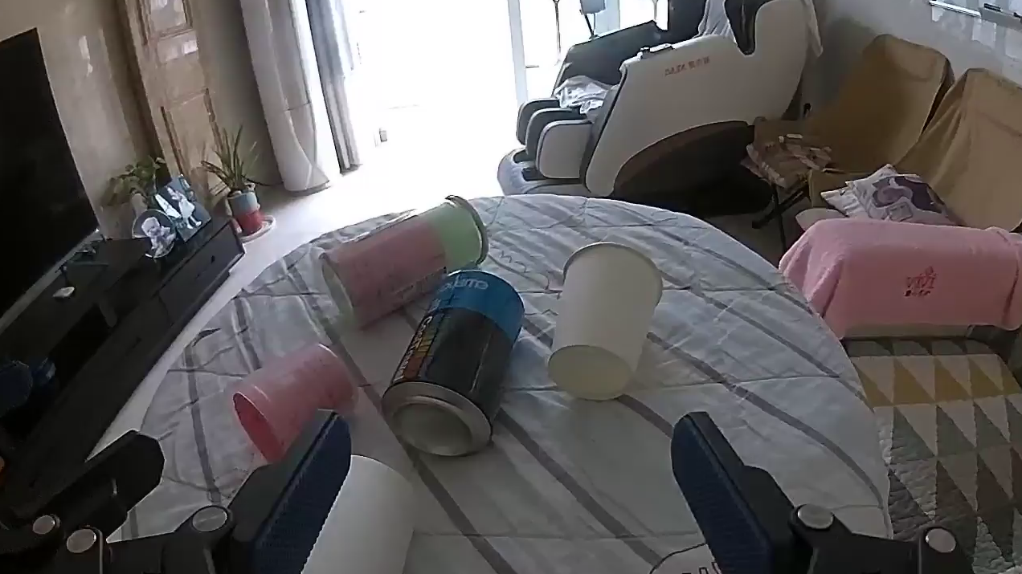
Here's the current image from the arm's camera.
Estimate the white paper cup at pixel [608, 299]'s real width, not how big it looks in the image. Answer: about 58 millimetres
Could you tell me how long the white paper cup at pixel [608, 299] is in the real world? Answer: about 105 millimetres
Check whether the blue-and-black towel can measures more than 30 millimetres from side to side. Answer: yes
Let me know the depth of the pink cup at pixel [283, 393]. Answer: about 257 millimetres
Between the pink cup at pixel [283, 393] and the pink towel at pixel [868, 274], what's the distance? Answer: about 860 millimetres
